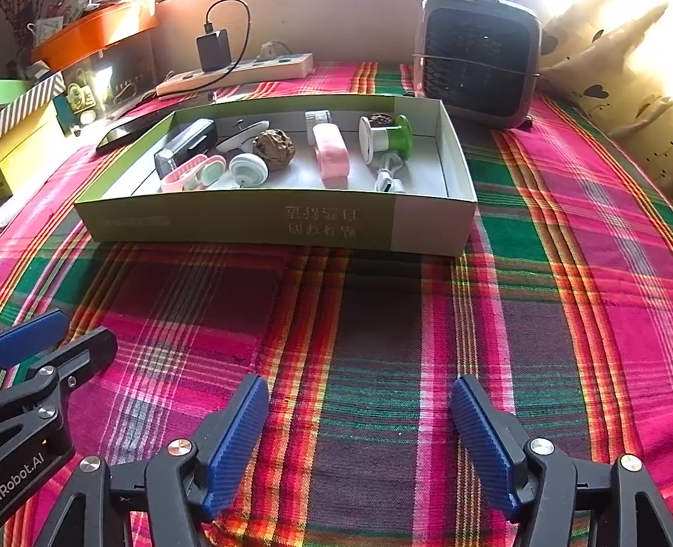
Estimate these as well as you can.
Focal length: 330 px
Q: Is it the case that the shallow green box seen at <273, 215> is closer to the camera than the brown walnut seen at <274, 148>? (Y/N)
A: Y
Q: Could you figure out which of the heater seen at <479, 68> and the pink case seen at <330, 152> is farther away?
A: heater
Q: Give me the range from the camera to the spot at pixel <558, 514>. In cm, please. A rough figure will do. Leave out the unit.
A: 4
Q: The spot at pixel <305, 18> is further than the spot at pixel <315, 275> by how much (cm)? A rough figure will do. Leave out the unit.
A: 31
Q: At what distance from the camera does the spot at pixel <178, 342> appear (cm)? A rough figure will do. Leave out the unit.
A: 14
